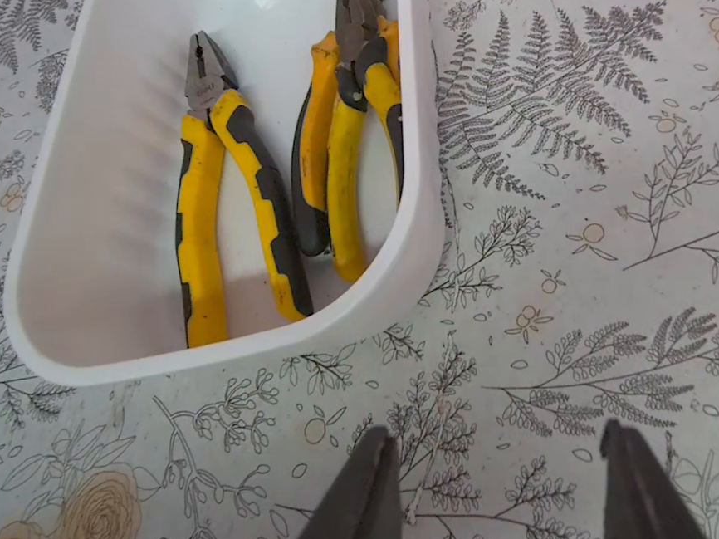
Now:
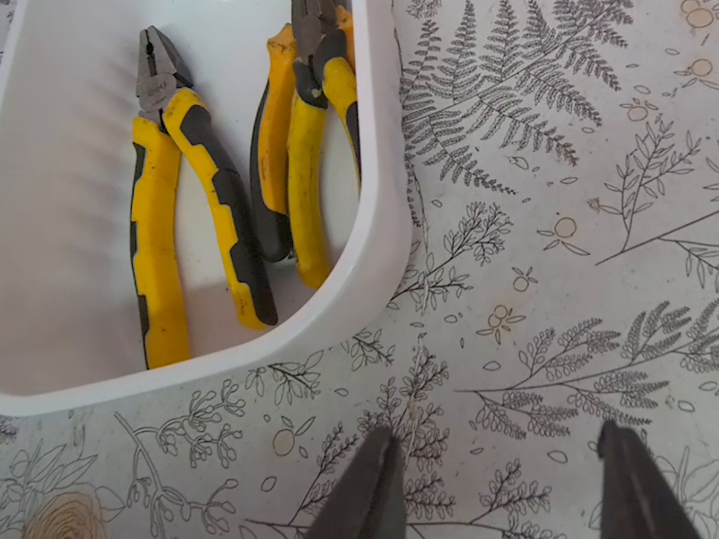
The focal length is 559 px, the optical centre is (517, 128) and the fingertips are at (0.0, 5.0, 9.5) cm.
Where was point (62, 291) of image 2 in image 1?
[111, 276]
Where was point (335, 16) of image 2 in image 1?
[376, 24]
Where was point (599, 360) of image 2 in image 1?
[624, 362]
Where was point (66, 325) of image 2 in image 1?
[114, 308]
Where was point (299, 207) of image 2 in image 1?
[337, 204]
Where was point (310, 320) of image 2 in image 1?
[345, 311]
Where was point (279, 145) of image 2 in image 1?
[320, 145]
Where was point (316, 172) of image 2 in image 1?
[354, 172]
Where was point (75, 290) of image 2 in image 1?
[123, 276]
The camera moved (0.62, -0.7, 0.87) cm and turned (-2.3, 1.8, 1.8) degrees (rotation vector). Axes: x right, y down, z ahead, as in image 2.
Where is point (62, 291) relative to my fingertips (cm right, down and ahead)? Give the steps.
Same point in image 1: (111, 276)
Lens distortion: small
Corrected for the turn = (111, 276) rotated by (2.3, -1.8, -1.8) degrees = (93, 268)
Shift in x = 93 − 62 = 31 px
Pixels from centre = 93 − 517 = -424 px
Depth = (focal length × move right − pixels from centre × move ahead) ÷ shift = (559 × 0.62 − (-424) × 0.87) ÷ 31 = (346.58 − (-368.88)) ÷ 31 = 715.46 ÷ 31 = 23.1 cm
Right of the camera ≈ -18.8 cm
Down from the camera ≈ 6.2 cm
From the fingertips = (right, down, depth) − fingertips = (-18.8, 6.2, 23.1) − (0.0, 5.0, 9.5) = (-18.8, 1.2, 13.6) cm
Between the fingers? no
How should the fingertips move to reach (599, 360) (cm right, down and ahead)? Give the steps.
Same point in image 1: (624, 362)
Lens distortion: small
Corrected for the turn = (624, 362) rotated by (2.3, -1.8, -1.8) degrees = (611, 332)
Shift in y = 332 − 360 = -28 px
Pixels from centre = 332 − 128 = 204 px
Depth = (focal length × move down − pixels from centre × move ahead) ÷ shift = (559 × (-0.7) − 204 × 0.87) ÷ (-28) = (-391.3 − 177.48) ÷ (-28) = -568.78 ÷ (-28) = 20.3 cm
Right of the camera ≈ 3.0 cm
Down from the camera ≈ 7.9 cm
From the fingertips = (right, down, depth) − fingertips = (3.0, 7.9, 20.3) − (0.0, 5.0, 9.5) = (3.0, 2.9, 10.8) cm
Between the fingers? no
